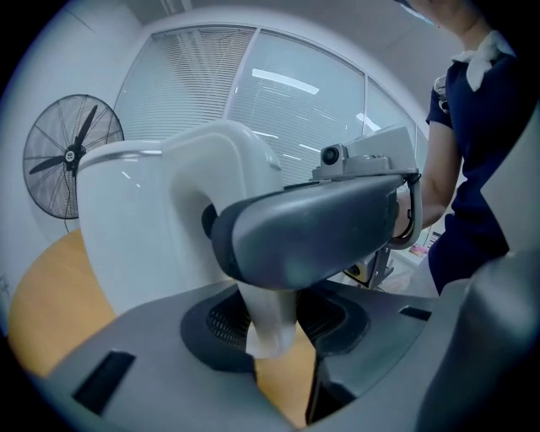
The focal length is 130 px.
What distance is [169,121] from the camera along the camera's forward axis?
616mm

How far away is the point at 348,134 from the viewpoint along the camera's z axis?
2.747ft

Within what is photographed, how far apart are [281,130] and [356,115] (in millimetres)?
722

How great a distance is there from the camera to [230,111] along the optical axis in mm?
679

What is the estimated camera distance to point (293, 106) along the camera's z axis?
728 millimetres

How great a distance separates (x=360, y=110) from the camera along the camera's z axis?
0.787 m

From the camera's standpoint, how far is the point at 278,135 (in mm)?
773

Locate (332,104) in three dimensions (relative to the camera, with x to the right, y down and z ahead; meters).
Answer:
(0.484, -0.875, 0.750)

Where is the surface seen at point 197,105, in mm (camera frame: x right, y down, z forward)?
(-484, -742, 624)

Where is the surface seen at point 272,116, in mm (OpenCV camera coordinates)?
(13, -665, 732)

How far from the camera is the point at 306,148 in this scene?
82.5 cm

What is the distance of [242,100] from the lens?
0.669 m

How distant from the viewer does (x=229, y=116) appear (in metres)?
0.687
